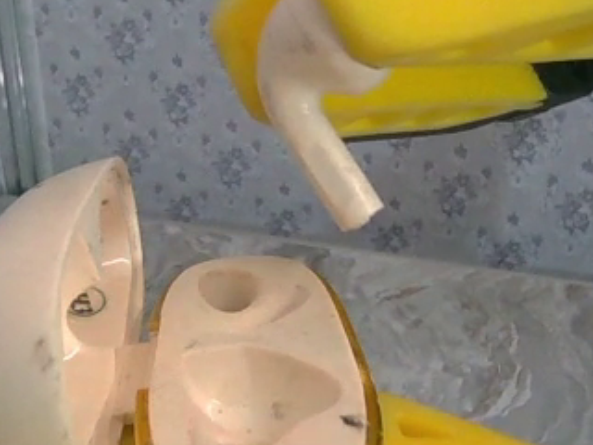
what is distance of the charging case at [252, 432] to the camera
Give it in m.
approx. 0.067 metres

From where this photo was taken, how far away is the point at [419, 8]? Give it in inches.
approx. 3.0 inches

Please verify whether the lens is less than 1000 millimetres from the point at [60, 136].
yes

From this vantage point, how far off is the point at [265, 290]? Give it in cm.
approx. 8.5 centimetres

